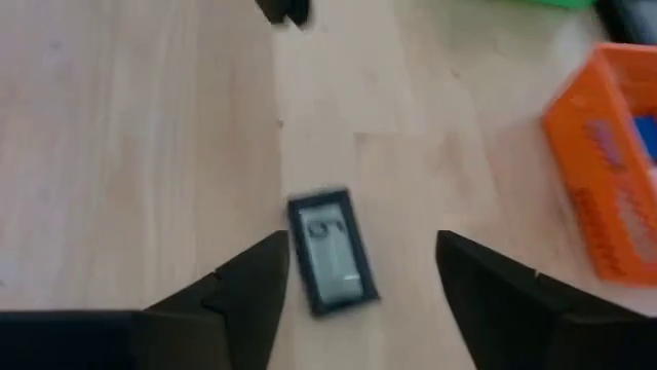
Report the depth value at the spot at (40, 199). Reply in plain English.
Close to 6.3 in.

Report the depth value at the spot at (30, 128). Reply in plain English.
Close to 6.7 in.

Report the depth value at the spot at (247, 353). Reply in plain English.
Close to 2.8 in.

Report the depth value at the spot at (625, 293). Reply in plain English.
Close to 8.3 in.

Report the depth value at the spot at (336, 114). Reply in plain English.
Close to 8.3 in.

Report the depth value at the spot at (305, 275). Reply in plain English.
Close to 6.5 in.

